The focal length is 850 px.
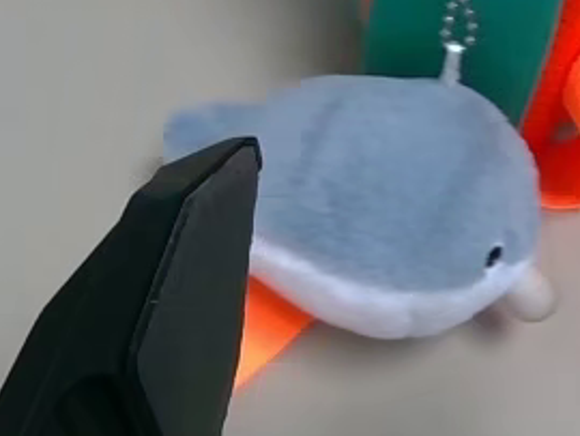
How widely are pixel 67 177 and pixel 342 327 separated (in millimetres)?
90

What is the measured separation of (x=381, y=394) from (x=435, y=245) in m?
0.047

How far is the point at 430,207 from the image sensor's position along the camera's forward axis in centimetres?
19.8

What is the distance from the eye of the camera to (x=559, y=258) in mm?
247

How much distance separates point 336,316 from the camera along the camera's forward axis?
0.681 ft

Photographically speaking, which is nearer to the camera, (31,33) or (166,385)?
(166,385)

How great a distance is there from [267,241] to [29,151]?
0.093 metres

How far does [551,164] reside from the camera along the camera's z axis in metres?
0.251

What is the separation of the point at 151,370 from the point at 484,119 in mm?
141

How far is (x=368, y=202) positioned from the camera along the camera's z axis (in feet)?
0.656

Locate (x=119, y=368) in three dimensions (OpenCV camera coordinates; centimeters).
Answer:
(-1.5, 1.3, 8.1)

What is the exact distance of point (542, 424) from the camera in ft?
0.720

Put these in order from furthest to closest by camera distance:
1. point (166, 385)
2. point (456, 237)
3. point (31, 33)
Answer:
point (31, 33), point (456, 237), point (166, 385)

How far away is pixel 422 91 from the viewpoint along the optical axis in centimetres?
21.1

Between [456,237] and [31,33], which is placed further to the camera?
[31,33]

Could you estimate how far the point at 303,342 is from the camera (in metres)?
0.230

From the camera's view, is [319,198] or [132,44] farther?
[132,44]

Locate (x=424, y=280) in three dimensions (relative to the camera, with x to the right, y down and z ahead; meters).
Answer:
(0.031, 0.014, 0.198)

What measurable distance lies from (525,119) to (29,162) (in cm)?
14.3

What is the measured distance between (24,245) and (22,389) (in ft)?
0.554

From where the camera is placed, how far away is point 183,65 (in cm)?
28.4

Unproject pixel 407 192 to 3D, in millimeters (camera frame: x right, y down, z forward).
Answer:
(28, -6, 199)

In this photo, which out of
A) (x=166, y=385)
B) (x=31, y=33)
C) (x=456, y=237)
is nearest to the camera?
(x=166, y=385)
